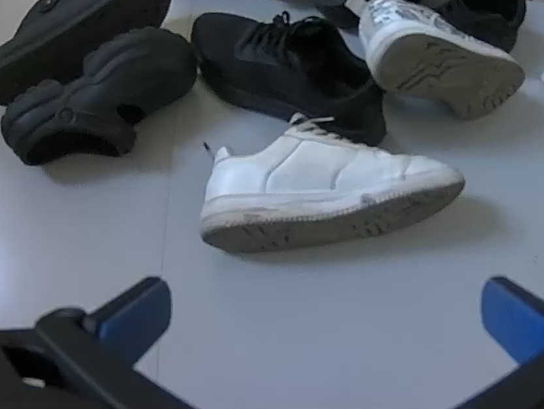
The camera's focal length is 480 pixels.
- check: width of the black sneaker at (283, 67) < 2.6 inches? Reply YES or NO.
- NO
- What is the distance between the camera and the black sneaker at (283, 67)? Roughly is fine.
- The camera is 55 centimetres from the black sneaker at (283, 67).
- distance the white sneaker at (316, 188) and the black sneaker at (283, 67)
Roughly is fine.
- Around 15 centimetres, point to point.
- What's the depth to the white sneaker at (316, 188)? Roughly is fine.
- Its depth is about 50 centimetres.
